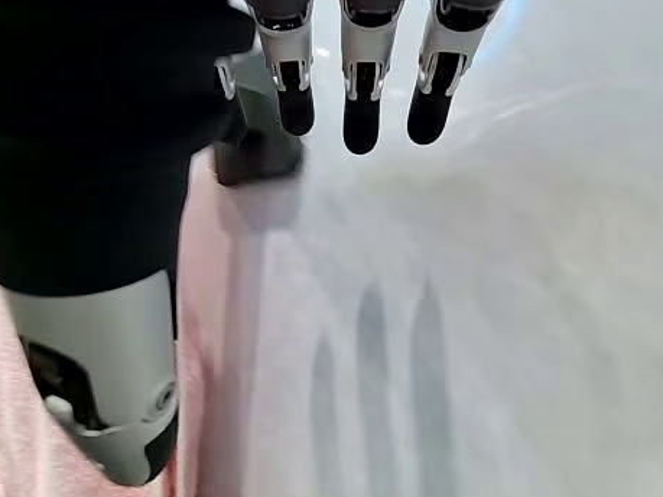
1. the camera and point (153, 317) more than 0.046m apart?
yes
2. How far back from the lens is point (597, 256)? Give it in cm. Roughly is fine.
20cm or so.
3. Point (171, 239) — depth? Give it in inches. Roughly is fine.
That's 3in.
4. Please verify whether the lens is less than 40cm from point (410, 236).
yes
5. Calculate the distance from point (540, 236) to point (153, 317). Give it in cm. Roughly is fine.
Estimated: 20cm.
